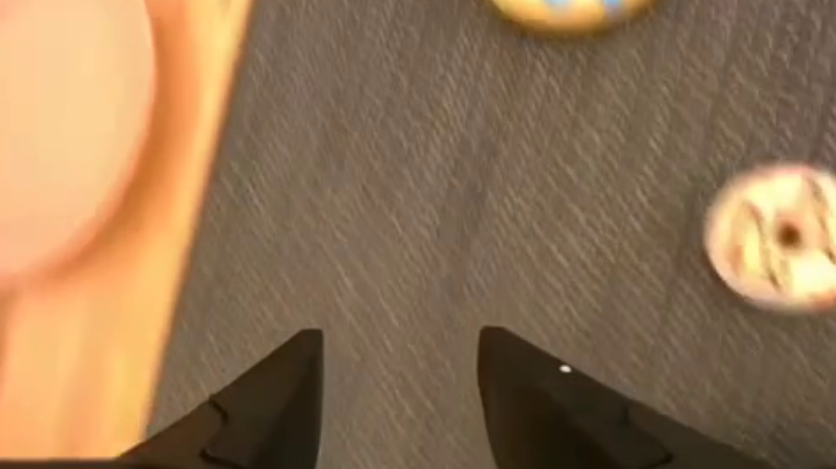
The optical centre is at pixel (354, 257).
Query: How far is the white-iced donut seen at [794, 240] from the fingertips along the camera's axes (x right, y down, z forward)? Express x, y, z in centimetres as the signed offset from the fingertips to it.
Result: (14.3, -2.5, 8.7)
